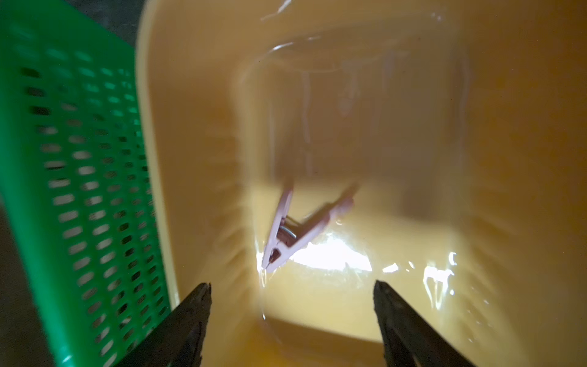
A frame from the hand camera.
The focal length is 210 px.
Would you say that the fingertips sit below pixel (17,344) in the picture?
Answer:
No.
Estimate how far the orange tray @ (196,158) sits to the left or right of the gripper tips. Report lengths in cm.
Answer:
About 5.2 cm to the left.
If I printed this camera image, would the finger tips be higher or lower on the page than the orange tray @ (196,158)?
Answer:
The finger tips are lower in the camera image.
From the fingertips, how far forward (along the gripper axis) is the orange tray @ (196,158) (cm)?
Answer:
4.2 cm or so.
